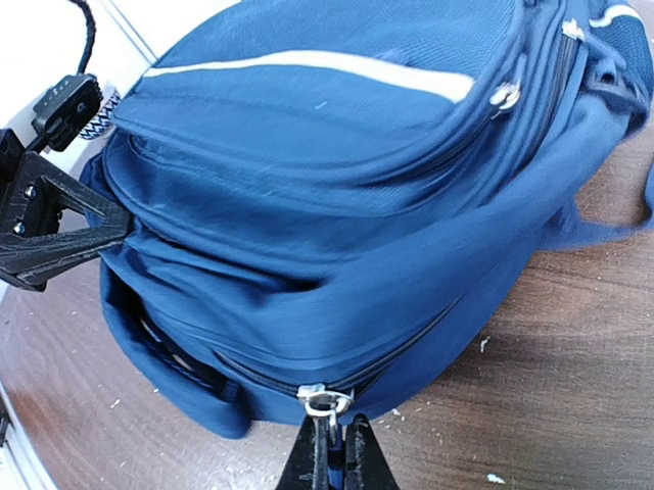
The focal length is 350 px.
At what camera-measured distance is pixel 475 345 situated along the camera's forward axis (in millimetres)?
160

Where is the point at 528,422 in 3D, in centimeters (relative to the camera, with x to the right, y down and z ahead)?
(9.3, 8.5, 13.1)

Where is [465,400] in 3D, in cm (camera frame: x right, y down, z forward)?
(6.5, 7.7, 14.8)

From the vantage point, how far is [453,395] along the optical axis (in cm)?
15.2

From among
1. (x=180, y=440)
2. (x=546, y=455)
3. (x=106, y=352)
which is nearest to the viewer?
(x=546, y=455)

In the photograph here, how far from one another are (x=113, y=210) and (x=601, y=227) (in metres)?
0.27

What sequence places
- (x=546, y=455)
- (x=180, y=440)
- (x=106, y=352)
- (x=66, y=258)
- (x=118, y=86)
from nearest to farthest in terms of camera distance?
(x=546, y=455) → (x=66, y=258) → (x=180, y=440) → (x=106, y=352) → (x=118, y=86)

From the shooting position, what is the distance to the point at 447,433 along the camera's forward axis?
143 millimetres

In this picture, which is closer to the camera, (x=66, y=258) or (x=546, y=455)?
(x=546, y=455)

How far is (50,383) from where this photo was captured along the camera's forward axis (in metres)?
0.27

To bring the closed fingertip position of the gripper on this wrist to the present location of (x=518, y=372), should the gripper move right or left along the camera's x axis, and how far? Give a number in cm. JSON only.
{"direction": "right", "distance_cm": 9.0}

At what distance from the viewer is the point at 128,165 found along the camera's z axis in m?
0.17

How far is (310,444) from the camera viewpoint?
73mm

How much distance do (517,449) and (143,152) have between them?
0.24 metres

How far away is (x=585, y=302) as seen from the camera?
0.479 ft

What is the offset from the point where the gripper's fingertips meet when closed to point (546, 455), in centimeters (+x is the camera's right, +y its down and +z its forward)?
(9.8, 4.5, 2.7)

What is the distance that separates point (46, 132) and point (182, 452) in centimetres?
22.6

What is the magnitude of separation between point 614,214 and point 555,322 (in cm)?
8.0

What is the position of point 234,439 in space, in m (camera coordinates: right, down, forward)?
(-0.057, 0.114, 0.174)

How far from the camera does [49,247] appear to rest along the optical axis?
135mm

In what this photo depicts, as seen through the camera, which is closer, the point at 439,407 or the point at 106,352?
the point at 439,407

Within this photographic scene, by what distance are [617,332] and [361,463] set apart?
15.5 cm

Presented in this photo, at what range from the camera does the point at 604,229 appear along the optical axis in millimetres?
158

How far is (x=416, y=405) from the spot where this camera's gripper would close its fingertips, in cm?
8.0

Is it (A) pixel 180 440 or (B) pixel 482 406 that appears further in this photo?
(A) pixel 180 440

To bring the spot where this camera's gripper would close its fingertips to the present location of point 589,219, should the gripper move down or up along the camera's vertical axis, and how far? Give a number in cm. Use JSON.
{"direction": "up", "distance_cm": 6.8}

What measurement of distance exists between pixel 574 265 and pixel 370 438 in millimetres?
152
